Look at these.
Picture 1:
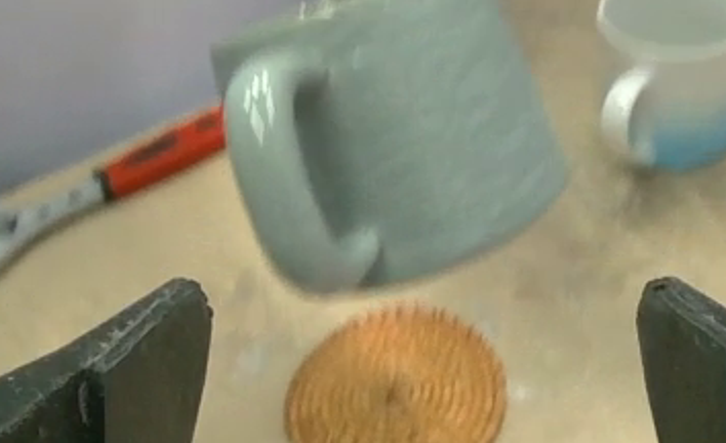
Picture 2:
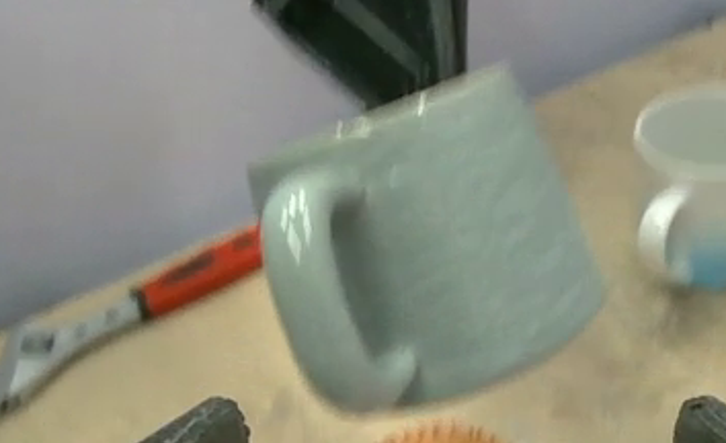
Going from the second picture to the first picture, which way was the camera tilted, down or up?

down

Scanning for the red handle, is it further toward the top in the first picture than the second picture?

yes

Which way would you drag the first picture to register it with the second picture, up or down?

down

